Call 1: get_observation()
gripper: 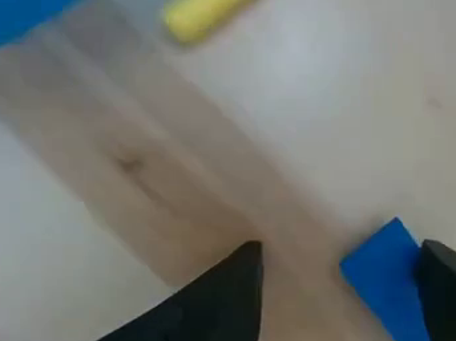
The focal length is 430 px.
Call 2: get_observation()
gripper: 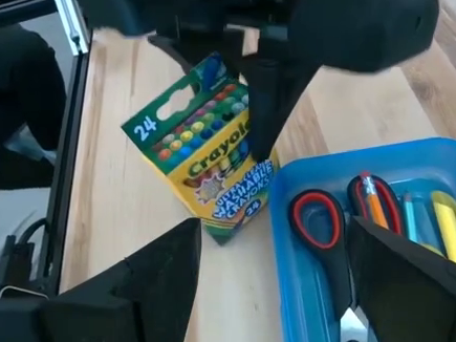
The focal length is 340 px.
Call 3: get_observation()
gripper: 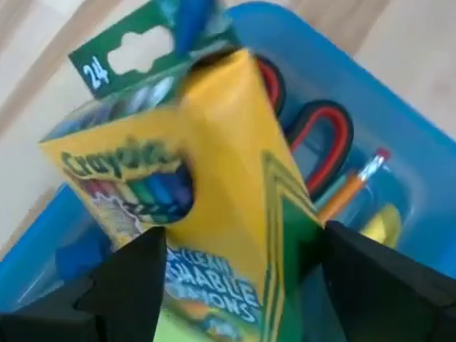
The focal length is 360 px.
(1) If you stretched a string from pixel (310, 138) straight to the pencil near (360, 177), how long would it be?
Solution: Straight-line distance, pixel (310, 138) to the pencil near (360, 177): 3.0 cm.
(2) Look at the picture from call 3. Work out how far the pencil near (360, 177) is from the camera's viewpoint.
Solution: The distance from the camera to the pencil near (360, 177) comes out to 17.8 cm.
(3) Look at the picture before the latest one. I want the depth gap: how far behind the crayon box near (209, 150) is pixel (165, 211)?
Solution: The additional distance from the camera to pixel (165, 211), beyond the crayon box near (209, 150), is 10.0 cm.
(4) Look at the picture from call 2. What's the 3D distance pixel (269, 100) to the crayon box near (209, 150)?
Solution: Pixel (269, 100) and the crayon box near (209, 150) sit about 4.1 cm from each other.
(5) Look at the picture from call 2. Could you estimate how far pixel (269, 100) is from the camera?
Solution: The distance between the lens and pixel (269, 100) is 17.5 cm.
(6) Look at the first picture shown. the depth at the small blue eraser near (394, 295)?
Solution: The distance from the camera to the small blue eraser near (394, 295) is 9.9 cm.
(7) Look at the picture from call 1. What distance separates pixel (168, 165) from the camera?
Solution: Pixel (168, 165) has a depth from the camera of 9.4 cm.
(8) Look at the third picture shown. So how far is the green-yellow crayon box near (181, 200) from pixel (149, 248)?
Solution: The 3D distance between the green-yellow crayon box near (181, 200) and pixel (149, 248) comes to 1.4 cm.
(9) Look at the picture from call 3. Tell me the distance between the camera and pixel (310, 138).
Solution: The depth of pixel (310, 138) is 18.0 cm.
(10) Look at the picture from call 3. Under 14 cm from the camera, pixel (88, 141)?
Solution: yes
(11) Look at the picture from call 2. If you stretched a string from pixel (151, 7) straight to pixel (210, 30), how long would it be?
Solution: Measured in 3D, the distance from pixel (151, 7) to pixel (210, 30) is 6.5 cm.
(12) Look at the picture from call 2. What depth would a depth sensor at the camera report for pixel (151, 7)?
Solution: Pixel (151, 7) lies at roughly 13.2 cm from the camera.
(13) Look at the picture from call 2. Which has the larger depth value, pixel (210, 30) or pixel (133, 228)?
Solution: As for pixel (210, 30) and pixel (133, 228), the farther away is pixel (133, 228).
